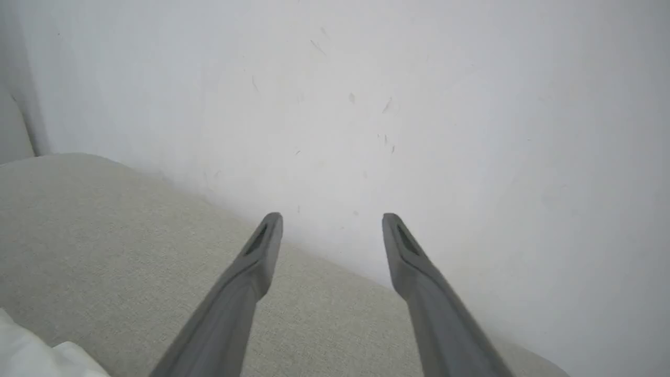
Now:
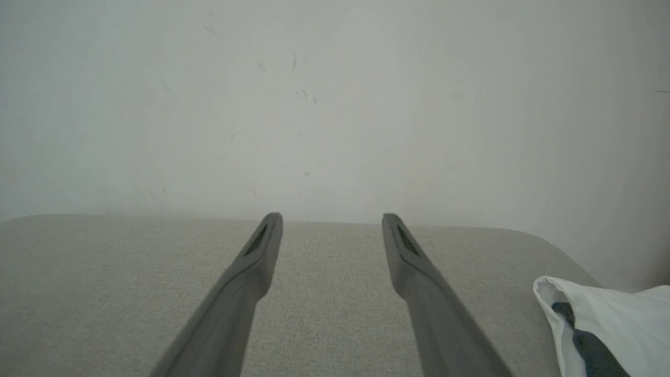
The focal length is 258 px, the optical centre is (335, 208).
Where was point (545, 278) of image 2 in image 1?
out of view
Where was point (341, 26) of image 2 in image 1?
[456, 86]
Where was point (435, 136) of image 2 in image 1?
[524, 229]
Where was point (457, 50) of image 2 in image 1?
[584, 146]
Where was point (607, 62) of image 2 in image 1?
out of view
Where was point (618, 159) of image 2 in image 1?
out of view
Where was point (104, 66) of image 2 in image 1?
[210, 60]
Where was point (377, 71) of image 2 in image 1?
[481, 142]
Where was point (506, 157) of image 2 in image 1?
[602, 278]
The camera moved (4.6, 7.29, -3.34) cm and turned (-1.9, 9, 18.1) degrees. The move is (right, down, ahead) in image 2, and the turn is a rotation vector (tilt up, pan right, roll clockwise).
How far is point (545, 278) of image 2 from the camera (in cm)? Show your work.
In image 1: out of view, so can't triangulate
Estimated depth: about 27.6 cm
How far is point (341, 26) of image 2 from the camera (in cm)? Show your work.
In image 1: (456, 86)
Lens distortion: small
Without the rotation = (456, 86) rotated by (1.9, -9, -18.1) degrees = (369, 57)
Disparity in y = 57 - 26 = 31 px
Pixels from centre = 57 - 208 = -151 px
Depth = (focal length * move down - pixels from centre * move ahead) / disparity = (258 * 7.29 - (-151) * (-3.34)) / 31 = (1880.82 - 504.34) / 31 = 1376.48 / 31 = 44.4 cm
